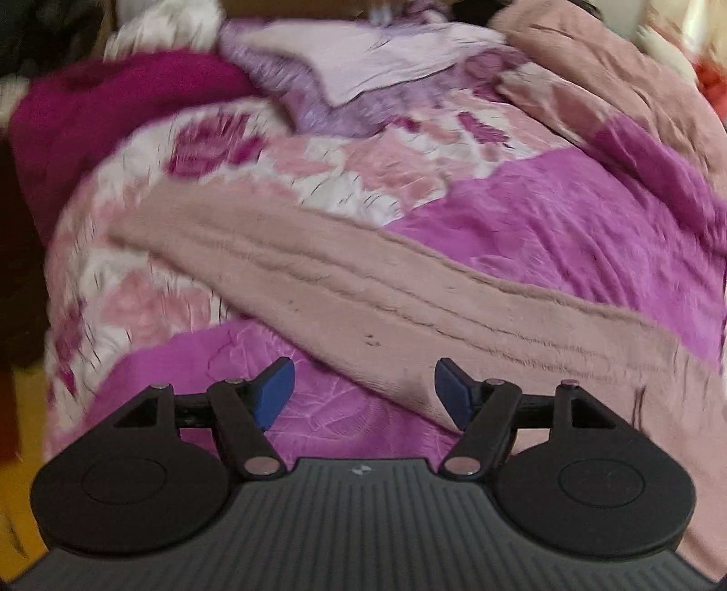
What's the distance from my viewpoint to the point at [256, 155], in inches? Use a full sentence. From the viewpoint of this photo, the point at [256, 155] is 11.7 in away.
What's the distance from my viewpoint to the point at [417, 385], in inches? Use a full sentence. From the viewpoint of this photo, the point at [417, 385] is 7.0 in away.
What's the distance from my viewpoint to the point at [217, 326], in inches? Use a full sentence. From the viewpoint of this photo, the point at [217, 326] is 7.3 in away.
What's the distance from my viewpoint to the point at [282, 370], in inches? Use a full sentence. From the viewpoint of this photo, the point at [282, 370] is 5.1 in away.
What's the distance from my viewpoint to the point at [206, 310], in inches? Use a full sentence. From the viewpoint of this photo, the point at [206, 310] is 7.5 in away.
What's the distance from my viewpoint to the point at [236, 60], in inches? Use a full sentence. From the viewpoint of this photo, the point at [236, 60] is 13.7 in away.
